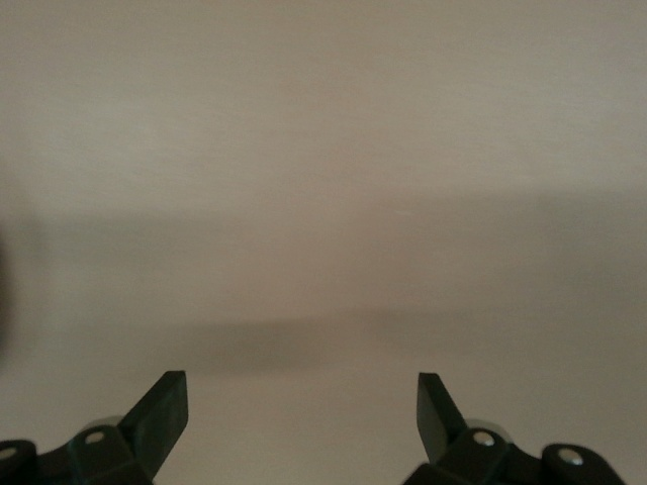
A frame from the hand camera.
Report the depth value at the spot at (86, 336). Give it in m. approx. 0.267 metres
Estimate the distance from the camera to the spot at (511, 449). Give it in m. approx. 0.102 metres
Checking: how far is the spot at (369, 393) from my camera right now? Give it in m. approx. 0.265 metres
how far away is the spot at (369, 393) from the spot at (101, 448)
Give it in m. approx. 0.192 metres
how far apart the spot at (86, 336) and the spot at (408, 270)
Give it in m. approx. 0.223 metres
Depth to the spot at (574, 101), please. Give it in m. approx. 0.227 metres
